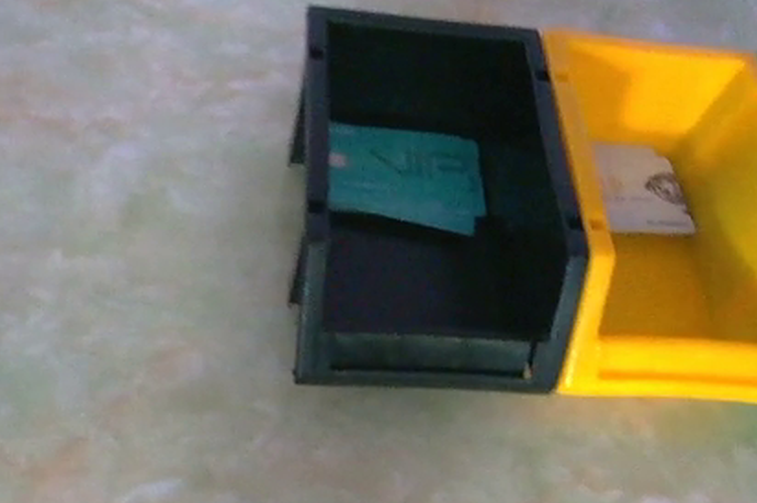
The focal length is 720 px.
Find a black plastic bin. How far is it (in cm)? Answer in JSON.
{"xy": [406, 305], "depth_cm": 36.6}
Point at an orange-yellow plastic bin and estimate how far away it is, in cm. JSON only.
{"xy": [721, 312], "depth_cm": 38.0}
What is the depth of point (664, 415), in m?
0.361
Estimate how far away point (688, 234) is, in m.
0.401
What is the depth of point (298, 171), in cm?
40.5
